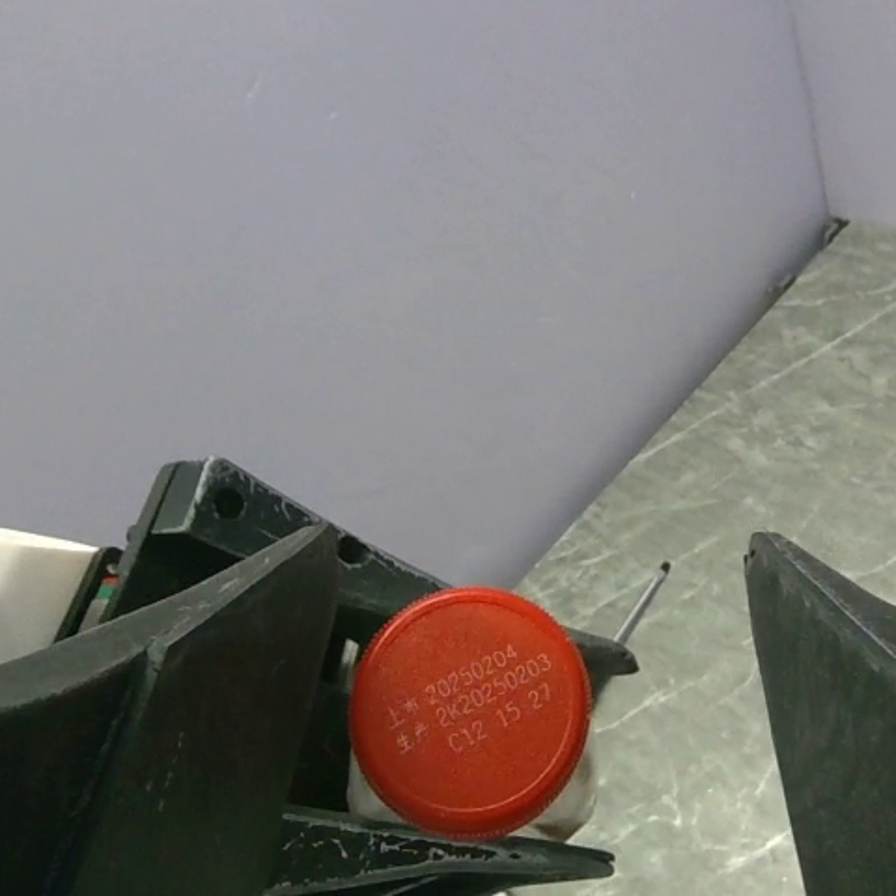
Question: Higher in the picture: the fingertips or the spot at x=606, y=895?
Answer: the fingertips

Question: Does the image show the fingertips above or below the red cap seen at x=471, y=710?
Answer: above

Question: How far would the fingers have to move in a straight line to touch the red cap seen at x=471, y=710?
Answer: 3.2 cm

